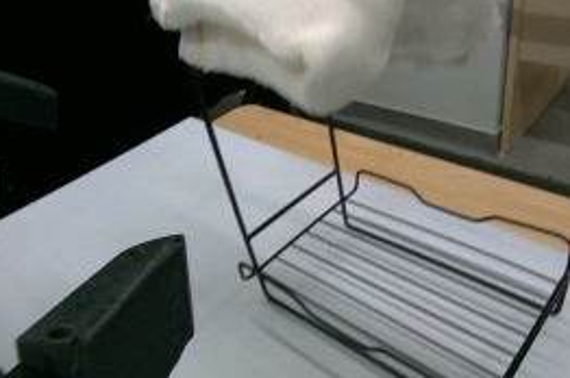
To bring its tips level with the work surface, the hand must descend 0.21 metres.
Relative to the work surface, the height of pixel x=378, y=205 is 0.00 metres.
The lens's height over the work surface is 0.29 metres.
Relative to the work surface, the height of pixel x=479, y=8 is 0.23 metres.
